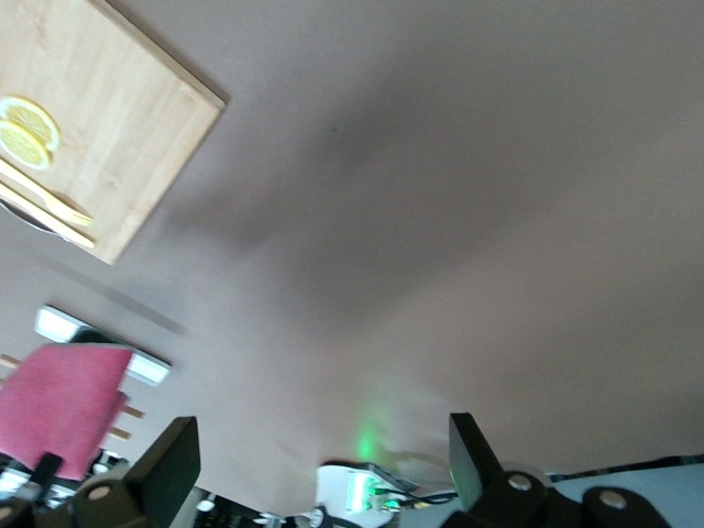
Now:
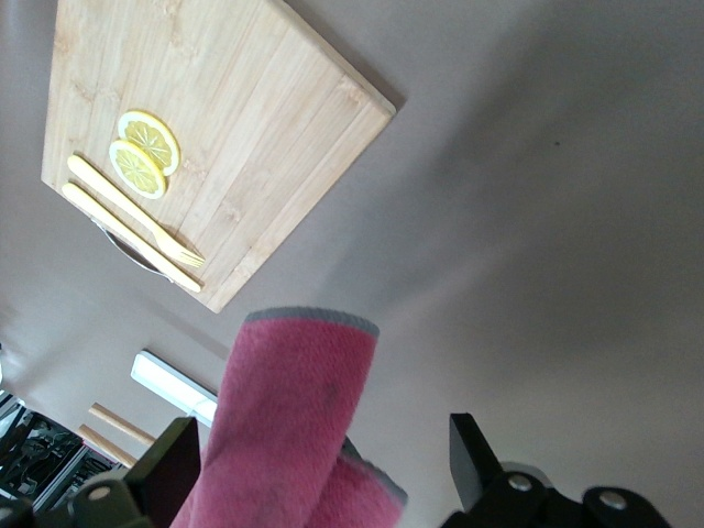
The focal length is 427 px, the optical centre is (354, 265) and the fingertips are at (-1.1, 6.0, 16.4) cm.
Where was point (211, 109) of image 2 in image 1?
[82, 99]
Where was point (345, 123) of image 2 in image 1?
[188, 114]
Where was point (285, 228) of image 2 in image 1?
[157, 192]
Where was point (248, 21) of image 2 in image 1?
[102, 37]
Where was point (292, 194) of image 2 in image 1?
[157, 165]
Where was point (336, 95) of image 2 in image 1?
[178, 94]
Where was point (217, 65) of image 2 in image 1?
[82, 66]
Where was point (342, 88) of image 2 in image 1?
[182, 89]
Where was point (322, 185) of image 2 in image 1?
[180, 159]
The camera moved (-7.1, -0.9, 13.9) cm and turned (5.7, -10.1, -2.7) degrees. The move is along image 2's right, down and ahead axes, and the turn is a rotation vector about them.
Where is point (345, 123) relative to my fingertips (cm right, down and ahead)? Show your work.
In image 1: (188, 114)
Lens distortion: small
Corrected for the turn = (188, 114) rotated by (-5.7, 10.1, 2.7) degrees = (279, 161)
Parallax in x = 279 − 345 = -66 px
Pixels from centre = 279 − 354 = -75 px
Depth = (focal length × move right − pixels from centre × move ahead) / parallax = (427 × (-7.1) − (-75) × 13.9) / (-66) = (-3031.7 − (-1042.5)) / (-66) = -1989.2 / (-66) = 30.1 cm
Right of the camera = (x − centre x) × depth / focal length = (345 − 354) × 30.1 / 427 = -0.6 cm
Down from the camera = (y − centre y) × depth / focal length = (123 − 265) × 30.1 / 427 = -10.0 cm
Offset = (right, down, depth) − fingertips = (-0.6, -10.0, 30.1) − (-1.1, 6.0, 16.4) = (0.5, -16.0, 13.7) cm
If I closed now, would that point be between the fingertips? no
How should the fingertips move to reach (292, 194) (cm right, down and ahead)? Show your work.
In image 1: (157, 165)
Lens distortion: small
Corrected for the turn = (157, 165) rotated by (-5.7, 10.1, 2.7) degrees = (248, 207)
Parallax in x = 248 − 292 = -44 px
Pixels from centre = 248 − 354 = -106 px
Depth = (focal length × move right − pixels from centre × move ahead) / parallax = (427 × (-7.1) − (-106) × 13.9) / (-44) = (-3031.7 − (-1473.4)) / (-44) = -1558.3 / (-44) = 35.4 cm
Right of the camera = (x − centre x) × depth / focal length = (292 − 354) × 35.4 / 427 = -5.1 cm
Down from the camera = (y − centre y) × depth / focal length = (194 − 265) × 35.4 / 427 = -5.9 cm
Offset = (right, down, depth) − fingertips = (-5.1, -5.9, 35.4) − (-1.1, 6.0, 16.4) = (-4.0, -11.9, 19.0) cm
If I closed now, would that point be between the fingertips? no
